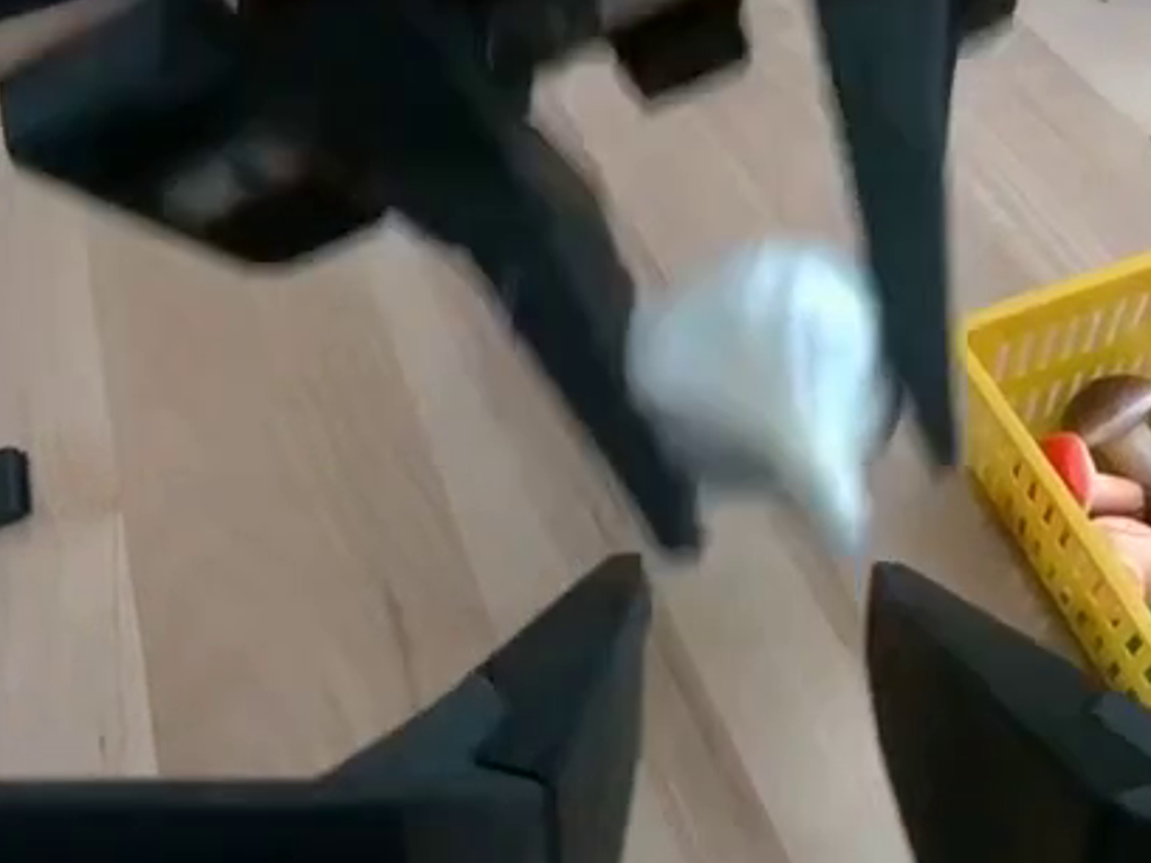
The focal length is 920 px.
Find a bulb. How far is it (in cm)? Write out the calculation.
Location: (757, 373)
Edge pixels: (629, 352), (894, 418)
Size in the image = √((894 - 629)² + (418 - 352)²) = 273 px
Actual size ≈ 3.5 cm
Distance = focal length · actual size / size in the image = 920 · 3.5 / 273 = 11.8 cm
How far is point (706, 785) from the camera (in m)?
0.229
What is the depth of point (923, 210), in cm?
10.8
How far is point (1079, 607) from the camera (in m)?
0.228
